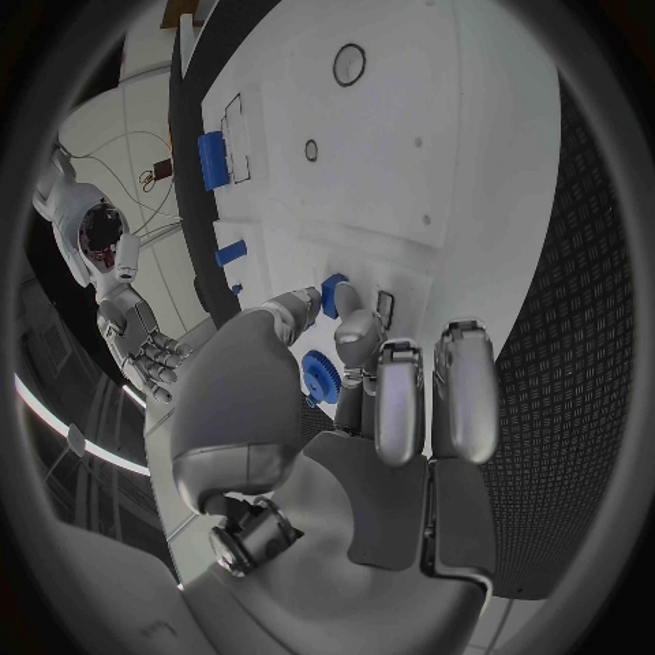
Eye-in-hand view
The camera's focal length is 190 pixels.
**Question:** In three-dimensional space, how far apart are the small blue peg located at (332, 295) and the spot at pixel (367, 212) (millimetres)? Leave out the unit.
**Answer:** 49

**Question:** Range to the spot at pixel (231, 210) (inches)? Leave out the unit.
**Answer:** 8.4

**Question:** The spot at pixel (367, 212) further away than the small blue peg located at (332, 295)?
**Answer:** No

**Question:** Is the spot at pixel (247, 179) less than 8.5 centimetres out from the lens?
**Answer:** No

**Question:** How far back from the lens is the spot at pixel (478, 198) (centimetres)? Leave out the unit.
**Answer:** 6.2

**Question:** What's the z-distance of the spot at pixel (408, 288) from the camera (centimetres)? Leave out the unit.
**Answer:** 10.4

